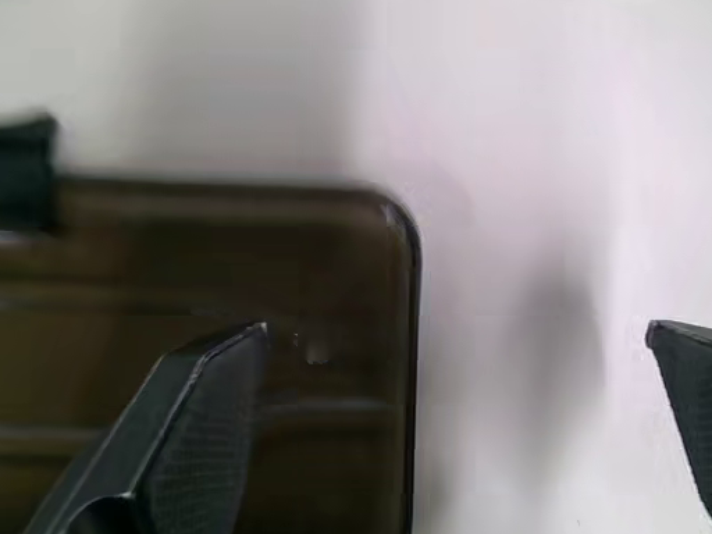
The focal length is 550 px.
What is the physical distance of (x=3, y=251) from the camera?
0.118m

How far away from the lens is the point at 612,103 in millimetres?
130

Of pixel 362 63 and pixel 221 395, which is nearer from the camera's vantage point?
pixel 221 395

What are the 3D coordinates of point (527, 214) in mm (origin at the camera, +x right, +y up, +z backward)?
(39, 12, -124)

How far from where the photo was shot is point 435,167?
0.126 metres

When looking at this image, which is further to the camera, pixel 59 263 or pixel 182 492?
pixel 59 263

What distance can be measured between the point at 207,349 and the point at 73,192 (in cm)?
6.8

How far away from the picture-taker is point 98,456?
0.060 meters

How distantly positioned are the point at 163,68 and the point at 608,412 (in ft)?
0.423

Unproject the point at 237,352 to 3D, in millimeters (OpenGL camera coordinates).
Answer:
(-18, -13, -85)

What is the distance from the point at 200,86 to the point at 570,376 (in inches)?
4.24

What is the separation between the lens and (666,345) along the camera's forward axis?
3.61 inches

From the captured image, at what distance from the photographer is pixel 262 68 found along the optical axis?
13.3cm

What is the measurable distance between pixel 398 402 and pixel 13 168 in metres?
0.099

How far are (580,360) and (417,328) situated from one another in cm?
3.7

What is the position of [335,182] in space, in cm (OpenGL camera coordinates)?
(-0.4, 1.9, -12.5)

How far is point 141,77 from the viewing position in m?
0.133

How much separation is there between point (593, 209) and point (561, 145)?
17 millimetres

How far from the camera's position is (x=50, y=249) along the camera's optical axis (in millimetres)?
119

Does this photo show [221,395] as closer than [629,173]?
Yes

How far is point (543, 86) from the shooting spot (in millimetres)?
131
